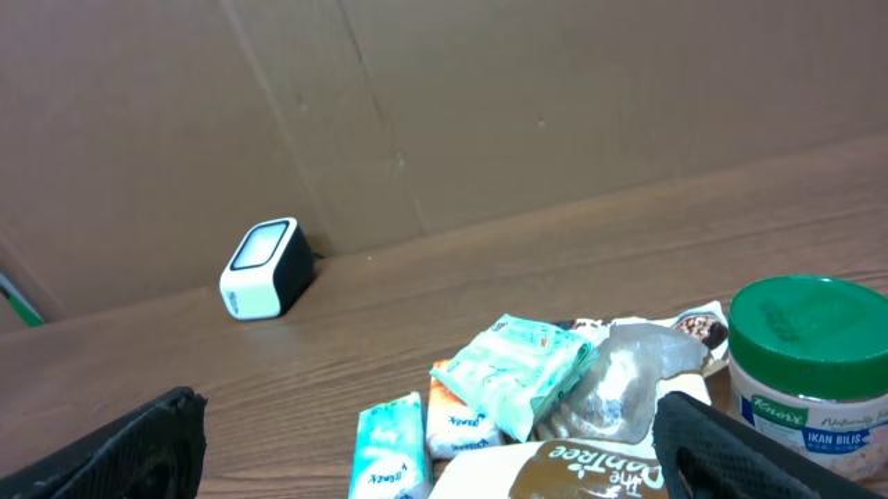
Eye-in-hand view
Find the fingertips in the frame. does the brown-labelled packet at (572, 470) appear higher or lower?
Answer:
lower
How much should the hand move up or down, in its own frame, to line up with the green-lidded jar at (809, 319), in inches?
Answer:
down: 1.9
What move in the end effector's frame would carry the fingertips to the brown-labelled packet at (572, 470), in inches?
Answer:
right: 2.3, down: 4.0, forward: 2.7
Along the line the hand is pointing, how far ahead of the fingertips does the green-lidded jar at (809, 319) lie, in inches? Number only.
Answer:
4.2
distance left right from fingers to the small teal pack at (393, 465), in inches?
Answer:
left: 1.2
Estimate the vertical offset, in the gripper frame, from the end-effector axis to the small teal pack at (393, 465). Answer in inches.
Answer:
down: 6.8
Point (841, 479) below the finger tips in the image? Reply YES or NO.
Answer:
YES
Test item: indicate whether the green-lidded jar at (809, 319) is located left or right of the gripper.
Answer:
right
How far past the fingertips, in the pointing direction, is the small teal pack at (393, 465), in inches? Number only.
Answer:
5.1
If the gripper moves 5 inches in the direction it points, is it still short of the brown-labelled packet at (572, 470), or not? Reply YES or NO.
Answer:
NO
